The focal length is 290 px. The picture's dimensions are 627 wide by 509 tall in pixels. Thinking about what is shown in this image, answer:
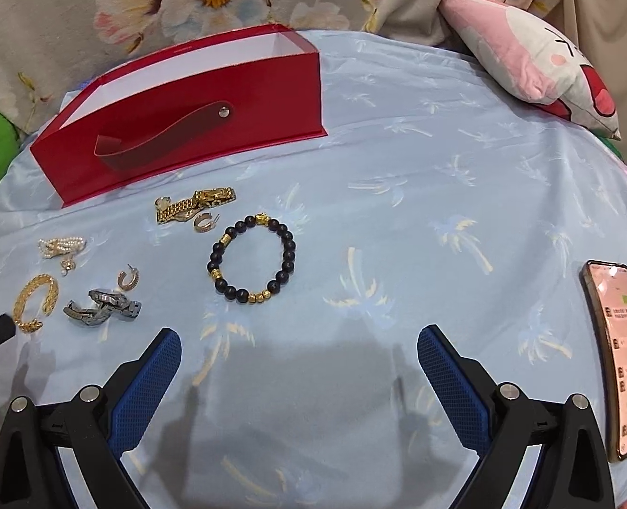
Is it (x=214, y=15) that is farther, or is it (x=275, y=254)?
(x=214, y=15)

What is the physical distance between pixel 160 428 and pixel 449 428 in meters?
0.15

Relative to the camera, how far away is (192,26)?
42.8cm

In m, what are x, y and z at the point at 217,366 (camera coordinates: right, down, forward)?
(-0.053, 0.063, 0.149)

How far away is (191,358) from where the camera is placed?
0.496 ft

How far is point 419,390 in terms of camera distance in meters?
0.14

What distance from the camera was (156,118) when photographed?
22.7 centimetres

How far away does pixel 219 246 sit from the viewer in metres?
0.20

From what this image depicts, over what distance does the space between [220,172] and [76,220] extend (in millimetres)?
170

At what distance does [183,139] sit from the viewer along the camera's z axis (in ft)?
0.79

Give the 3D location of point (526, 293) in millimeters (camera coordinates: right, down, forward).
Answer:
(147, 27, 162)

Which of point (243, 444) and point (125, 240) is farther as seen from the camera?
point (125, 240)

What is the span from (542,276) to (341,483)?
0.19 meters

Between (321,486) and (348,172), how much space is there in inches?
9.02

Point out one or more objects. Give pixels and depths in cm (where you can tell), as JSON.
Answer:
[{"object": "light blue sheet", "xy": [416, 192], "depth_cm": 22.7}, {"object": "red box", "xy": [184, 121], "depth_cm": 22.7}, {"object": "phone", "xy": [625, 357]}, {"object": "silver watch band", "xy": [104, 308]}, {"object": "gold bangle", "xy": [33, 302]}, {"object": "black bead bracelet", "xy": [287, 253]}]

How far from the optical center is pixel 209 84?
219 millimetres

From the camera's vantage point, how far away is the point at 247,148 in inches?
11.03
